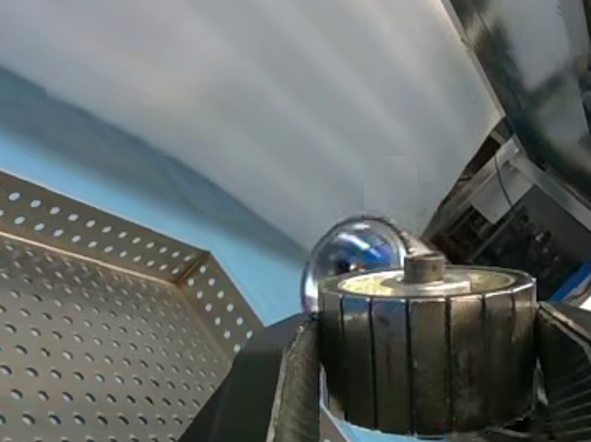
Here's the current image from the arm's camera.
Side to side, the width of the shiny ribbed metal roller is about 0.03 m.
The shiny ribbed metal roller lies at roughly 0.09 m from the camera.
